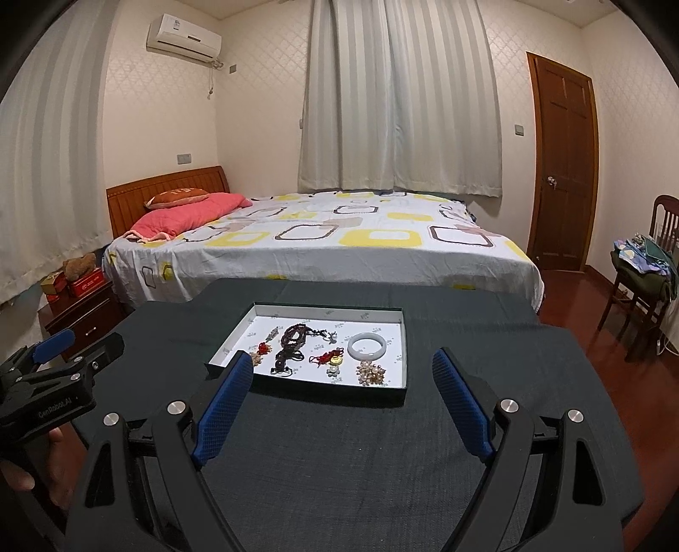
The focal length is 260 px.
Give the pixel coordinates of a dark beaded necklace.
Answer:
[293,339]

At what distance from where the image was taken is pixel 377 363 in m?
0.418

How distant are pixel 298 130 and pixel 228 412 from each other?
7.573ft

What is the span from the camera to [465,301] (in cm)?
60.4

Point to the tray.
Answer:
[400, 349]

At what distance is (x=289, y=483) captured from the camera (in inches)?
9.18

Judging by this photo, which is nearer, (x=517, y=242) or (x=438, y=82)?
(x=438, y=82)

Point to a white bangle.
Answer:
[368, 345]

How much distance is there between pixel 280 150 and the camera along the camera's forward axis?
201.9 cm

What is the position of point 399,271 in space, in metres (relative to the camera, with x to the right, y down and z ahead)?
(0.161, -0.037, 0.724)

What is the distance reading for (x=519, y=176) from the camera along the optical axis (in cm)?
166.0

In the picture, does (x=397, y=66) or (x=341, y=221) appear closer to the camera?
(x=341, y=221)

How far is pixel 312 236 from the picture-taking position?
911mm

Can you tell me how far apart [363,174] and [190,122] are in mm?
1602

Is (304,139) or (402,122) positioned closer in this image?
(402,122)

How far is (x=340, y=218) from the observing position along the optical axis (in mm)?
1143

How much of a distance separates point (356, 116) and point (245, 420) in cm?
204.2

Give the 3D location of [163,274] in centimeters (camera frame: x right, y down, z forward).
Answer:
(-77.8, -4.4, 93.3)

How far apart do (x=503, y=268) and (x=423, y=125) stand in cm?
151.5

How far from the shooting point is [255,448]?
27.7 cm
